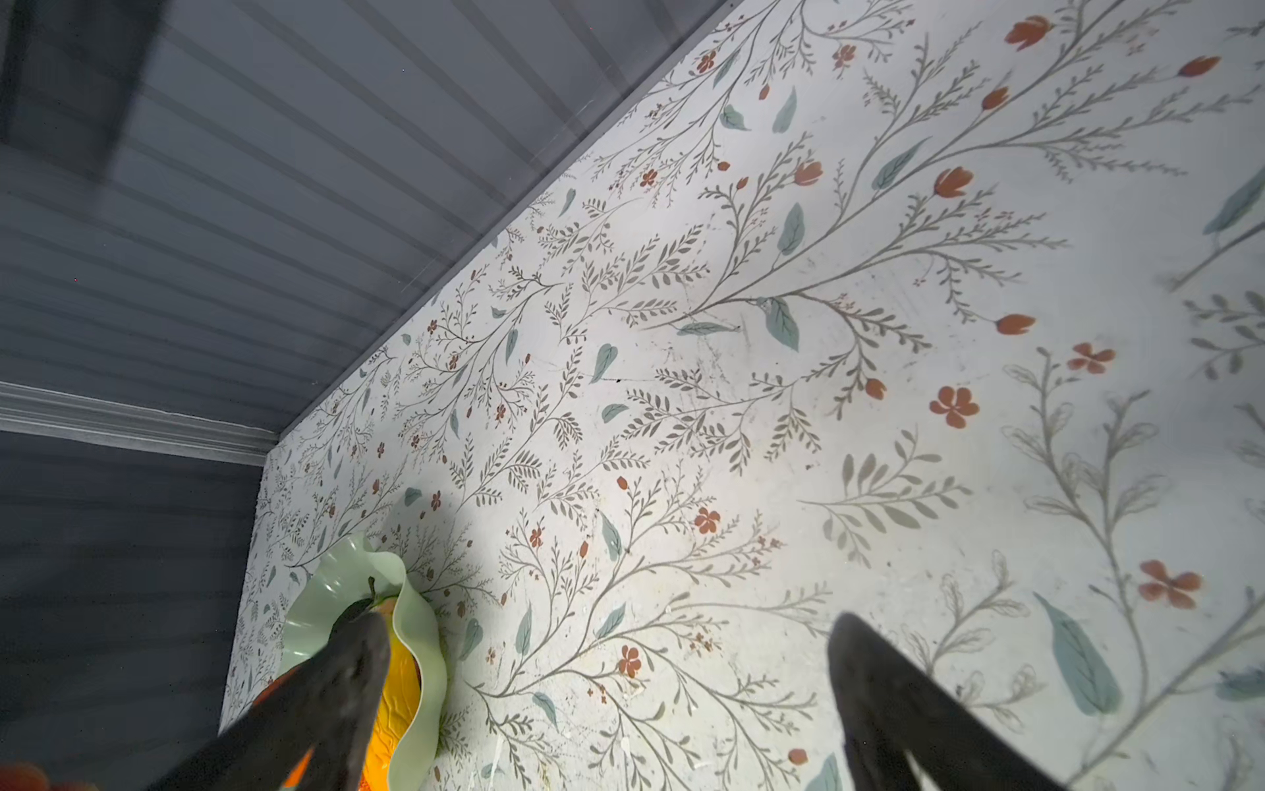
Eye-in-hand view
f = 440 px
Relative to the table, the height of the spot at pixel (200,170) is twenty-two centimetres.
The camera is twenty-four centimetres above the table.
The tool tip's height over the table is sixteen centimetres.
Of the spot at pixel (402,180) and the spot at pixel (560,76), the spot at pixel (402,180) is higher.
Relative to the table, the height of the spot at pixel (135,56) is twenty-seven centimetres.
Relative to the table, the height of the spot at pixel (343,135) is fourteen centimetres.
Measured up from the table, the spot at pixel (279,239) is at fourteen centimetres.
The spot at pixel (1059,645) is zero centimetres above the table.
